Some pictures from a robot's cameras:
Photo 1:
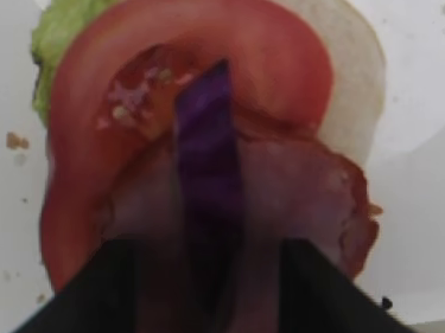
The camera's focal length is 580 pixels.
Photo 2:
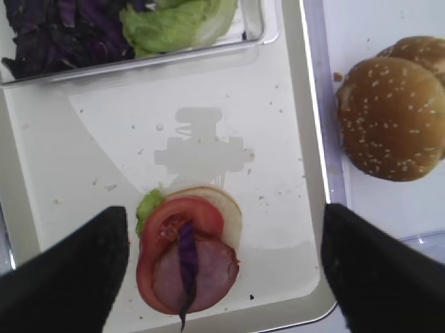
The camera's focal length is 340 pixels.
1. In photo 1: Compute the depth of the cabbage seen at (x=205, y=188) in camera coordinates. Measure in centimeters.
12.0
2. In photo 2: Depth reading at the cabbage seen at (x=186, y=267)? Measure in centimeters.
25.5
